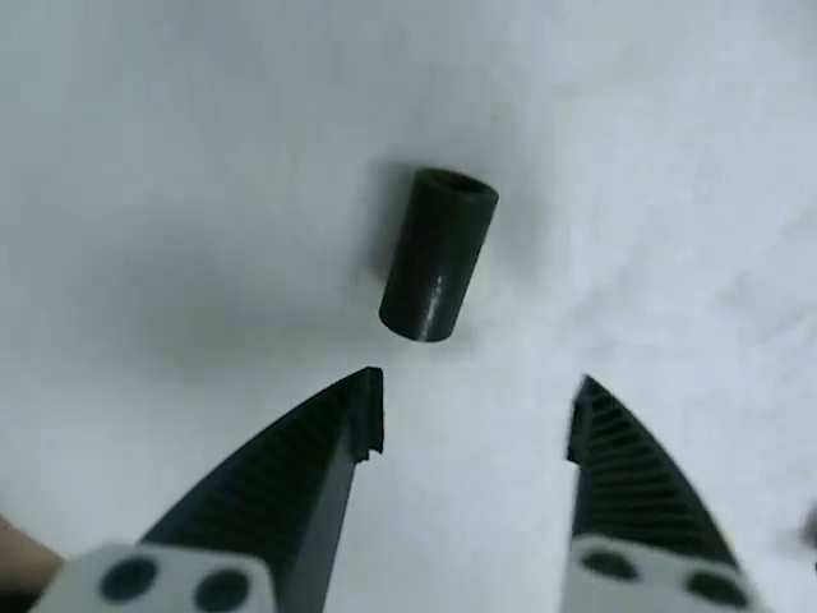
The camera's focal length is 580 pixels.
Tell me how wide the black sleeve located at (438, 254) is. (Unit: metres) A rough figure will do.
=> 0.02
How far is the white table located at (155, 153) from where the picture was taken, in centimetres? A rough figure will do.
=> 14
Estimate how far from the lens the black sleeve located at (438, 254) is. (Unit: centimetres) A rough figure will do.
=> 13
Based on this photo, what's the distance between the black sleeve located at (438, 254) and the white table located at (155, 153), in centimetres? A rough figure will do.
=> 7
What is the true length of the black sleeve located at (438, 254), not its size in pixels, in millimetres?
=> 42
